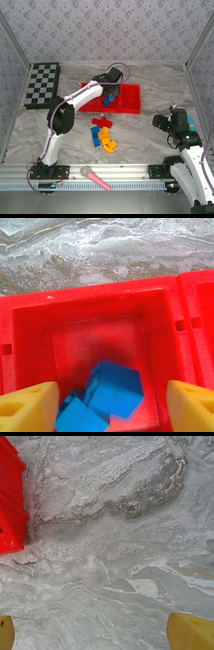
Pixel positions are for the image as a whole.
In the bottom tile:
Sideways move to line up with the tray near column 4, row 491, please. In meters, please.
0.100 left

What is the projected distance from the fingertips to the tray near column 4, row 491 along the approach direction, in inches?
6.6

